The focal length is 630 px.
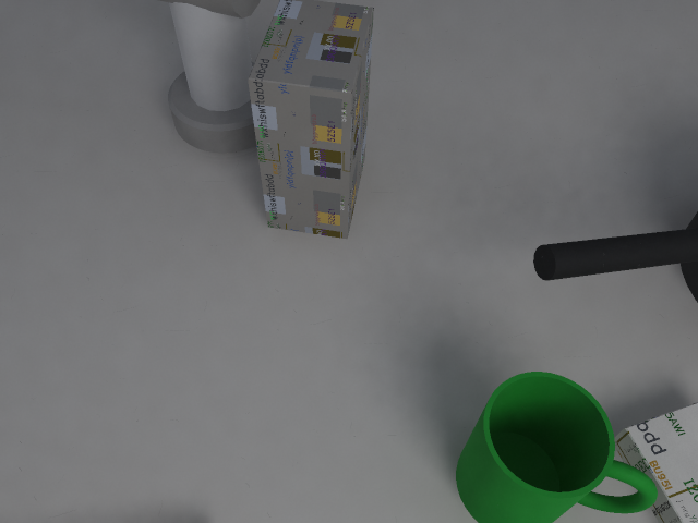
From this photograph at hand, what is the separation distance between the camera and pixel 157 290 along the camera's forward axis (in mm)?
502

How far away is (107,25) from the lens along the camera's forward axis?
0.695 metres

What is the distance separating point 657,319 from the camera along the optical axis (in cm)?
49.6

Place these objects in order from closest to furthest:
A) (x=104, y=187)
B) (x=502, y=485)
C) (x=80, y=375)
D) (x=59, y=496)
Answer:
(x=502, y=485) < (x=59, y=496) < (x=80, y=375) < (x=104, y=187)

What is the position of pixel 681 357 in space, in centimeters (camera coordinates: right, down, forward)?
(25.0, 7.3, 47.7)

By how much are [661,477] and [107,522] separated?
0.351 metres

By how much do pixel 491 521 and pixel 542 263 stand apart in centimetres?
16.2

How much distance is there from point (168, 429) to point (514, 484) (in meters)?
0.236

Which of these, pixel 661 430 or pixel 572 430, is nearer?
pixel 572 430

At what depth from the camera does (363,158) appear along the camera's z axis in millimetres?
572

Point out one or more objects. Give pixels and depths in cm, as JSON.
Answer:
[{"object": "box", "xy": [312, 113], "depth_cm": 42.6}, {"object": "mug", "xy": [544, 454], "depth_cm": 42.9}]

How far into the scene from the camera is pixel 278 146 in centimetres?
45.7

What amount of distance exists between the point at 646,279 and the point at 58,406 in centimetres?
46.0

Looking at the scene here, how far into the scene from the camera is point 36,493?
1.350 ft

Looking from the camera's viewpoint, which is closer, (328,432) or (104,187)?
(328,432)

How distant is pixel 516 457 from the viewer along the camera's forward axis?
16.83 inches

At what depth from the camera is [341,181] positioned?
1.561 feet

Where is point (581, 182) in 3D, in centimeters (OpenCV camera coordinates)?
(21.2, -7.2, 57.7)
